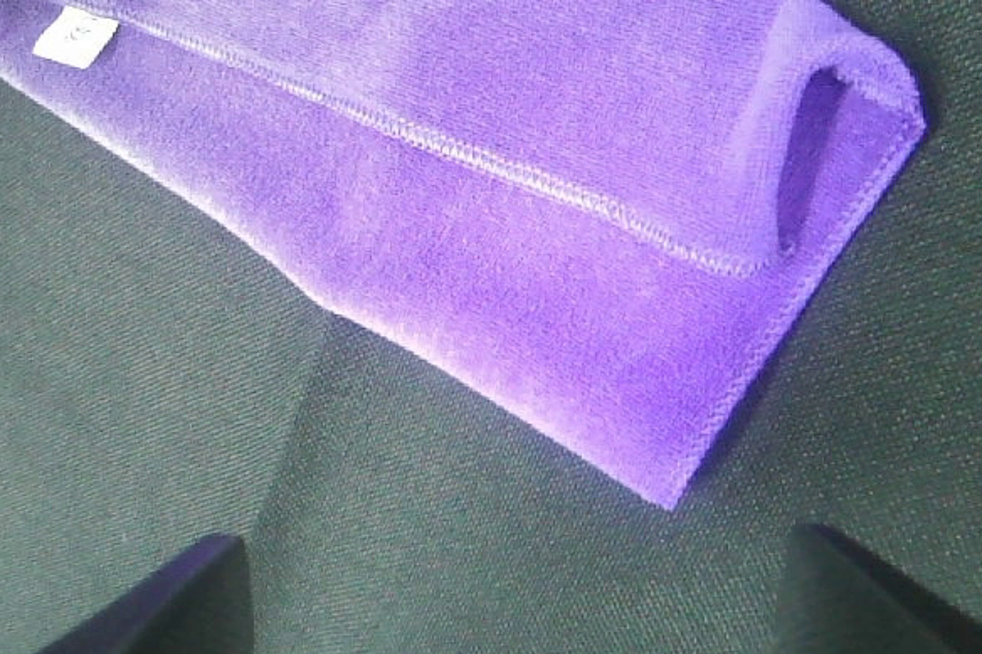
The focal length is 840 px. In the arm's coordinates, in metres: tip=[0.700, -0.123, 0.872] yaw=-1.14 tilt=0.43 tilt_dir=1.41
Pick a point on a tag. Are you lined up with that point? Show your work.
Tag: at (74, 41)
Where the gripper would land: (641, 449)
Error right in the image ≈ -0.196 m
Error up in the image ≈ 0.119 m
Image right, in the arm's axes = (cos(yaw), sin(yaw)) = (cos(-1.14), sin(-1.14)) = (0.418, -0.909)
Image up, in the arm's axes = (-sin(yaw), cos(yaw)) = (0.909, 0.418)
Move = error right · image right + error up · image up = -0.196 · (0.418, -0.909) + 0.119 · (0.909, 0.418) = (0.026, 0.228) m
New position = tip + move = (0.700, -0.123) + (0.026, 0.228) = (0.726, 0.105) m
Length of the move = √(0.026² + 0.228²) = 0.229 m
Lined up (within 0.02 m)? 0.229 ≥ 0.02, so no
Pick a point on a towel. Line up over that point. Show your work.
Towel: at (586, 202)
Where the gripper would land: (641, 449)
Error right in the image ≈ -0.019 m
Error up in the image ≈ 0.064 m
Image right, in the arm's axes = (cos(yaw), sin(yaw)) = (cos(-1.14), sin(-1.14)) = (0.418, -0.909)
Image up, in the arm's axes = (-sin(yaw), cos(yaw)) = (0.909, 0.418)
Move = error right · image right + error up · image up = -0.019 · (0.418, -0.909) + 0.064 · (0.909, 0.418) = (0.050, 0.044) m
New position = tip + move = (0.700, -0.123) + (0.050, 0.044) = (0.750, -0.079) m
Length of the move = √(0.050² + 0.044²) = 0.067 m
Lined up to begin with (within 0.02 m)? 0.067 ≥ 0.02, so no
